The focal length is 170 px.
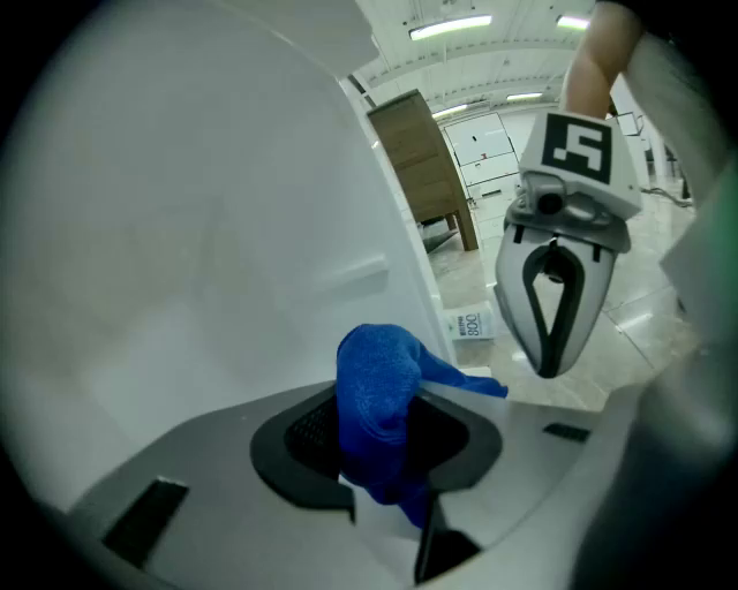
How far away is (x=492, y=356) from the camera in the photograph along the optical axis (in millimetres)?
229

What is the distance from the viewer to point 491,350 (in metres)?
0.239

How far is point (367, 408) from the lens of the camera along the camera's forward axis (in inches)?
2.97

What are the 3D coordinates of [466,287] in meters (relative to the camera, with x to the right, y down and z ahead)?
(0.256, -0.016, 0.429)

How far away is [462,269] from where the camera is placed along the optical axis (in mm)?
535

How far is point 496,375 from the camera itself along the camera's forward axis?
0.658ft

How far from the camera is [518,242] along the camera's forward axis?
0.108m

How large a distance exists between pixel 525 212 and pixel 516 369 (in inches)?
8.32

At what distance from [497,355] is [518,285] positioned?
0.614 feet

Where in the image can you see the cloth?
(381, 392)

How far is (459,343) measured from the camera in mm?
279

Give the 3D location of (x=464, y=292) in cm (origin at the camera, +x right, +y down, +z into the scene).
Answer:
(24.0, -0.3, 41.4)

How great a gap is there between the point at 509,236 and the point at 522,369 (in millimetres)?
198

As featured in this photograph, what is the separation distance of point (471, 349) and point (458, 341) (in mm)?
28

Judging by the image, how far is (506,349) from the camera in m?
0.226
